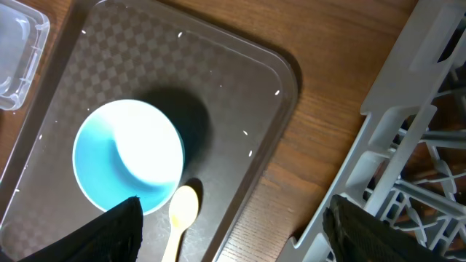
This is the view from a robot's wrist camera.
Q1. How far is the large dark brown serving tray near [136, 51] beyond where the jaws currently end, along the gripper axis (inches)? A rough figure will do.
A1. 9in in the pointing direction.

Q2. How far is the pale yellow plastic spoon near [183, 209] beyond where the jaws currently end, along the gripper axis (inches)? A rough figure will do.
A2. 5in in the pointing direction.

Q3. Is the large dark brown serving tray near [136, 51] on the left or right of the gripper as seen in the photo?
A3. I'm going with left.

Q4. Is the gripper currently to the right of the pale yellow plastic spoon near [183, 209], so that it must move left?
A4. yes

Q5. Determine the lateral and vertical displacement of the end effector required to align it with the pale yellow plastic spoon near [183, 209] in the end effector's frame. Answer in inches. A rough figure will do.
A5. Move 2in left and 5in down.

